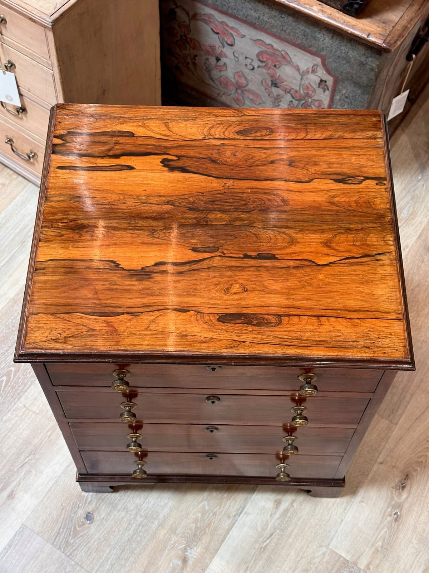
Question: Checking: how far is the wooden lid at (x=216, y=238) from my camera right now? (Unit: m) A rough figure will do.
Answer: 1.6

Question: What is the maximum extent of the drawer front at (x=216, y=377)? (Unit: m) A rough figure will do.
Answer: 0.5

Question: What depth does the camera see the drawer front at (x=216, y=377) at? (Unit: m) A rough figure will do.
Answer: 1.6

